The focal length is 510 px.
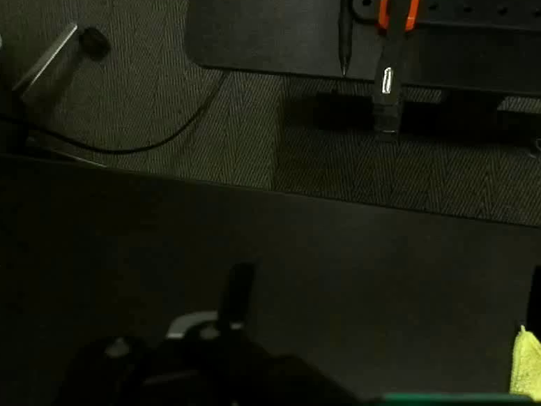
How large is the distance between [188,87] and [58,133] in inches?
16.41

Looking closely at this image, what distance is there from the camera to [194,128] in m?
1.39

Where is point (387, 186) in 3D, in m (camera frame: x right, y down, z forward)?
(0.288, -0.040, 1.238)

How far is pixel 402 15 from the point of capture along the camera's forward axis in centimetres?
40.8

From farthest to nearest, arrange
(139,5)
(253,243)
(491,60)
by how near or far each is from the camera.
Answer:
(139,5)
(253,243)
(491,60)

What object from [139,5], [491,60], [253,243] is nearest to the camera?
[491,60]

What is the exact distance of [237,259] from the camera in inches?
20.42

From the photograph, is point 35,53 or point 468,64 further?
point 35,53

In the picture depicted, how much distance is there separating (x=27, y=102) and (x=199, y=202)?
121.9 centimetres

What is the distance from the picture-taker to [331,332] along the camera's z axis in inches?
19.41

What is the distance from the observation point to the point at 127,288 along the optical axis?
553mm

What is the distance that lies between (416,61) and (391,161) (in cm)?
83.1

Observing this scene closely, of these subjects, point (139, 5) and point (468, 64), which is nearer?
point (468, 64)

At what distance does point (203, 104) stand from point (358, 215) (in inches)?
38.47

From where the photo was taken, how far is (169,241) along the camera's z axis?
1.770 feet

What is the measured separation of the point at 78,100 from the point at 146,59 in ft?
0.78

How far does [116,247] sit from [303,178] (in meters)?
0.79

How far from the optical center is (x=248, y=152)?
1.34 meters

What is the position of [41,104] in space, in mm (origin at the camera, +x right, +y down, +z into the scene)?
(-659, -283, 1523)

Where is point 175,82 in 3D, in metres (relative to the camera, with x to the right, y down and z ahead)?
(-0.257, -0.326, 1.411)

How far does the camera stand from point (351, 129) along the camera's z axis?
126.4cm

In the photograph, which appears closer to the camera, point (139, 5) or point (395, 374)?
point (395, 374)

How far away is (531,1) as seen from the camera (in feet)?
1.29
